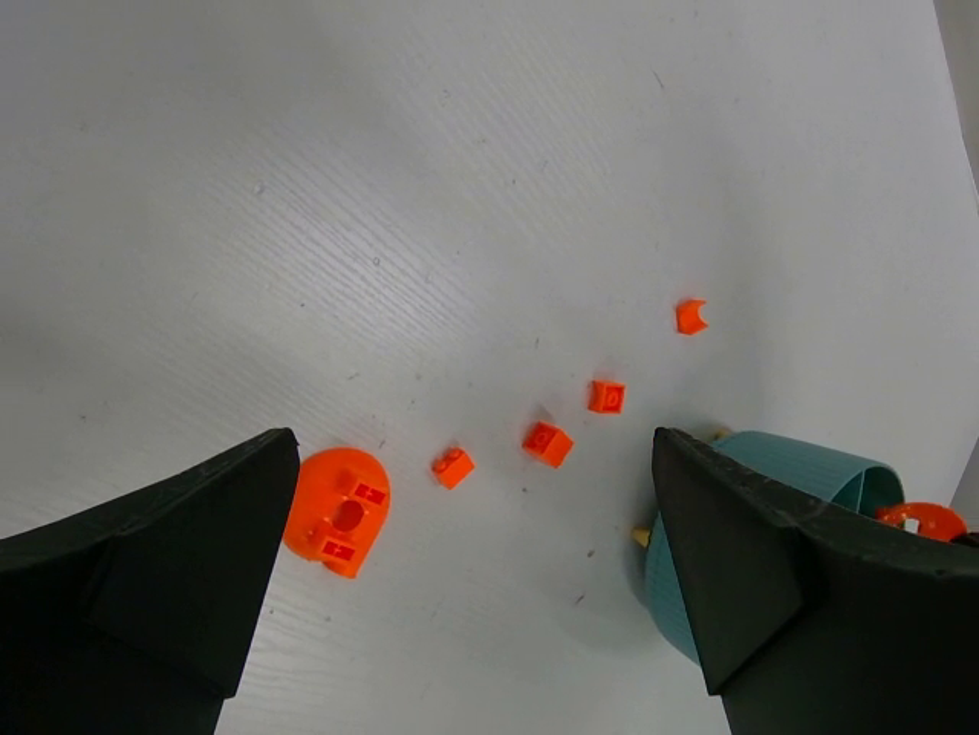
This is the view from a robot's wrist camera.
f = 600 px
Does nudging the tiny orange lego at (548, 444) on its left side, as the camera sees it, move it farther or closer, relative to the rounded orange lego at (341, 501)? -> farther
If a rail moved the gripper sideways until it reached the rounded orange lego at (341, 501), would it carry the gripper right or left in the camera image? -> left
